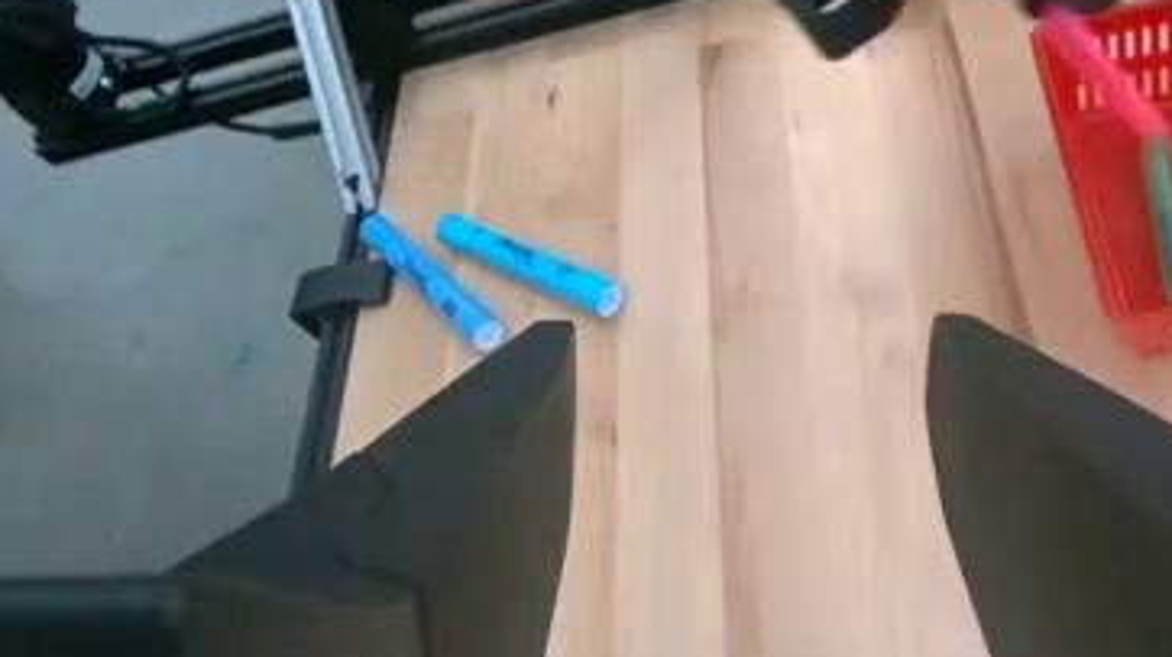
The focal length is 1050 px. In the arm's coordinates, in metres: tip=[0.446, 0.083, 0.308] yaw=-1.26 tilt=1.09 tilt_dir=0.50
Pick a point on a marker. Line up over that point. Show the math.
Marker: at (516, 257)
Where the gripper would land: below the picture
Gap right in the picture ≈ -0.194 m
Gap up in the picture ≈ 0.262 m
Picture right, in the arm's axes = (cos(yaw), sin(yaw)) = (cos(-1.26), sin(-1.26)) = (0.306, -0.952)
Picture up, in the arm's axes = (-sin(yaw), cos(yaw)) = (0.952, 0.306)
Move = gap right × picture right + gap up × picture up = -0.194 × (0.306, -0.952) + 0.262 × (0.952, 0.306) = (0.190, 0.265) m
Target = tip + move = (0.446, 0.083) + (0.190, 0.265) = (0.636, 0.348) m
Distance to move = √(0.190² + 0.265²) = 0.326 m
Lined up before moving (within 0.02 m)? 0.326 ≥ 0.02, so no
